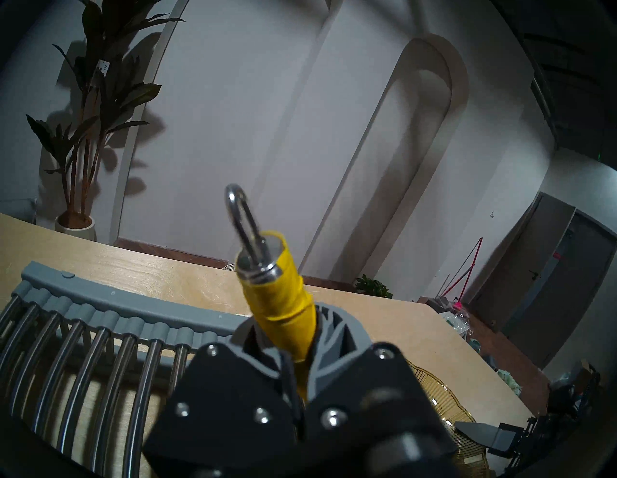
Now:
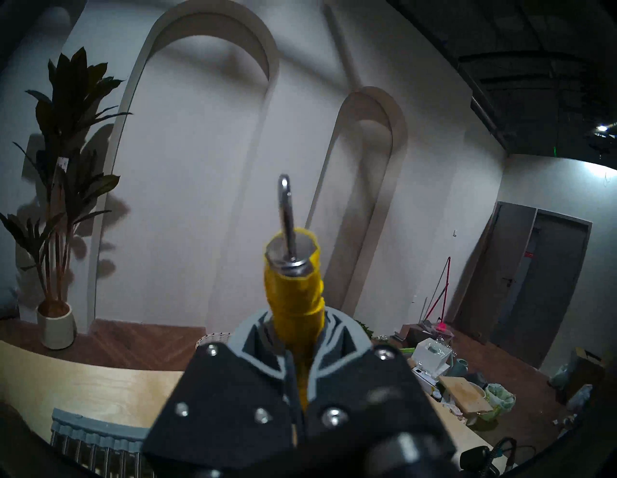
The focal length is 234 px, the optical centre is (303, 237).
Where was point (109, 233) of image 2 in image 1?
[142, 150]
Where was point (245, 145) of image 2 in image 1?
[294, 74]
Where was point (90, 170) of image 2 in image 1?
[130, 78]
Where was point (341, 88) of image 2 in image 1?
[405, 29]
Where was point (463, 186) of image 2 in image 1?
[510, 167]
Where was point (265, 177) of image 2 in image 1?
[311, 114]
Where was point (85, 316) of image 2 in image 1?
[108, 232]
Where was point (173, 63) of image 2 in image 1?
out of view
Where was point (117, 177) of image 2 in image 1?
[158, 87]
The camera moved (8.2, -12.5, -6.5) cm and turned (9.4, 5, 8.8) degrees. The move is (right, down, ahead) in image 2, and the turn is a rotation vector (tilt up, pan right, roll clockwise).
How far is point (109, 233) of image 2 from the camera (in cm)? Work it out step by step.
Match in image 1: (142, 150)
Lens distortion: too large to triangulate
Depth by eye ≈ 133.9 cm
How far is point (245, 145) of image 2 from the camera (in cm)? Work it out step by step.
Match in image 1: (294, 74)
Lens distortion: too large to triangulate
Depth by eye ≈ 158.9 cm
